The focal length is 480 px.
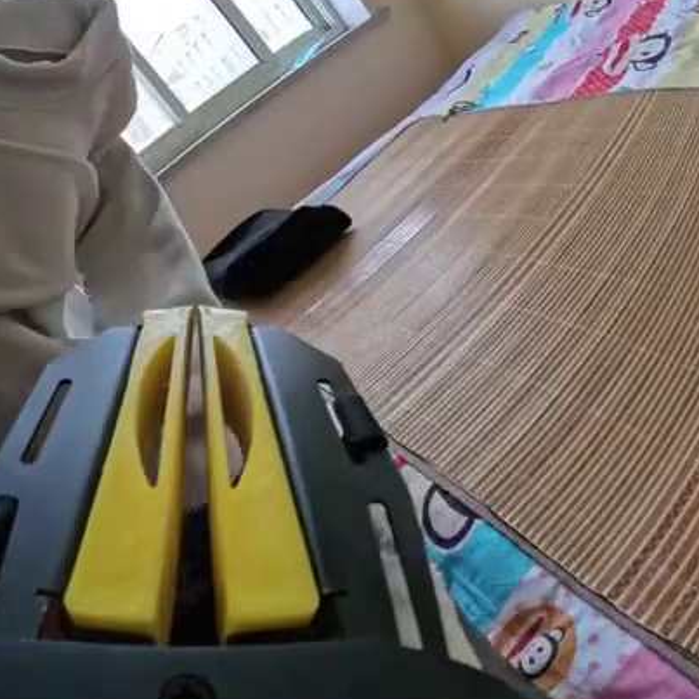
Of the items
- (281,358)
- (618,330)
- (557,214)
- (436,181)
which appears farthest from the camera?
(436,181)

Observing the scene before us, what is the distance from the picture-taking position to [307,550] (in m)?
0.070

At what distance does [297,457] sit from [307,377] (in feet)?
0.068

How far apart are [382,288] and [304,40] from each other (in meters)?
1.553

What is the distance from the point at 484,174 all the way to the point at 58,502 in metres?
0.939

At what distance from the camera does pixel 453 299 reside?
645 mm

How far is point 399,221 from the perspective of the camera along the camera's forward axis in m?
0.929

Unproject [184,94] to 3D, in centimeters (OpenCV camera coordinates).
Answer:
(-56.7, -96.3, 159.7)

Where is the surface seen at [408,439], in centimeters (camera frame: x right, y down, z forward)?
(6.3, 9.2, 51.0)

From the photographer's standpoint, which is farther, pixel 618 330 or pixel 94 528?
pixel 618 330

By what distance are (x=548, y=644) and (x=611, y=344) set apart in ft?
0.910

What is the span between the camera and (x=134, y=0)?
1.417 metres

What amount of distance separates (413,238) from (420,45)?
1.414 metres

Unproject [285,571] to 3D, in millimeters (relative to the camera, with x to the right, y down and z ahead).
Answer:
(-8, 32, 66)

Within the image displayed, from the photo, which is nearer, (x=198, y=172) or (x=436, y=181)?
(x=436, y=181)

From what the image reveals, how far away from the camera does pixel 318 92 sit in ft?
5.377

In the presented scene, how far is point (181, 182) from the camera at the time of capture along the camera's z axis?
1.498 m

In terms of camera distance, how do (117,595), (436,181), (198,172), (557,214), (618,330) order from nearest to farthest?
(117,595)
(618,330)
(557,214)
(436,181)
(198,172)

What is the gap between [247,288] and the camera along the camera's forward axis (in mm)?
975

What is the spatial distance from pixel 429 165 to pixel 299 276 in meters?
0.389

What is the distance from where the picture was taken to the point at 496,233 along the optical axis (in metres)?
0.711

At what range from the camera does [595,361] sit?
1.516 feet
